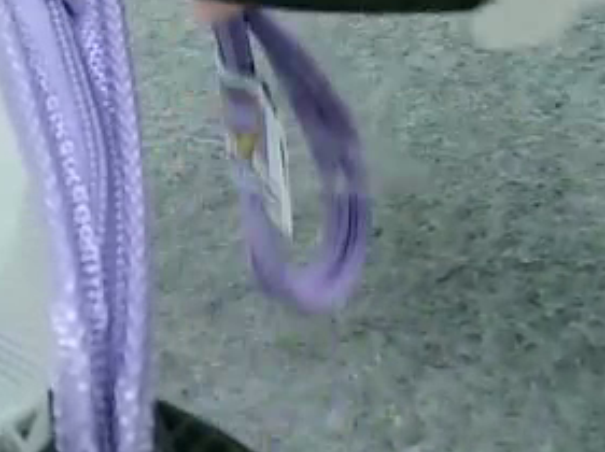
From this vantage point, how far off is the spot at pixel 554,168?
roughly 38.6 cm
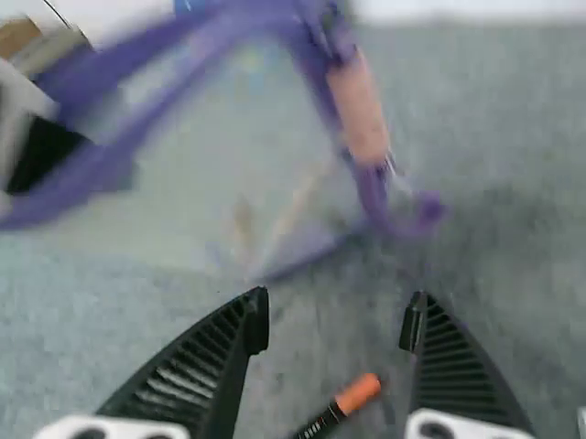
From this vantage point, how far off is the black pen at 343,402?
roughly 22.9 cm
